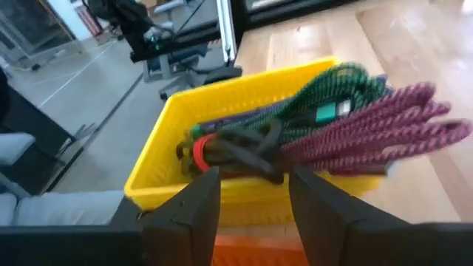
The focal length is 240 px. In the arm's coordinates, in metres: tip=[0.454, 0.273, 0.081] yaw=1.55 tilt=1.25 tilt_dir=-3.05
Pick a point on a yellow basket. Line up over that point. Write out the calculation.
Yellow basket: pixel (255, 199)
Spot straight below the gripper: (292, 253)
Gap right in the image ≈ -0.009 m
Gap up in the image ≈ 0.010 m
Image right, in the arm's axes = (cos(yaw), sin(yaw)) = (cos(1.55), sin(1.55)) = (0.021, 1.000)
Image up, in the arm's axes = (-sin(yaw), cos(yaw)) = (-1.000, 0.021)
Move = gap right · image right + gap up · image up = -0.009 · (0.021, 1.000) + 0.010 · (-1.000, 0.021) = (-0.010, -0.009) m
New position = tip + move = (0.454, 0.273) + (-0.010, -0.009) = (0.444, 0.264) m
Distance to move = √((-0.010)² + (-0.009)²) = 0.013 m
Lined up before moving (within 0.02 m)? 0.013 < 0.02, so yes
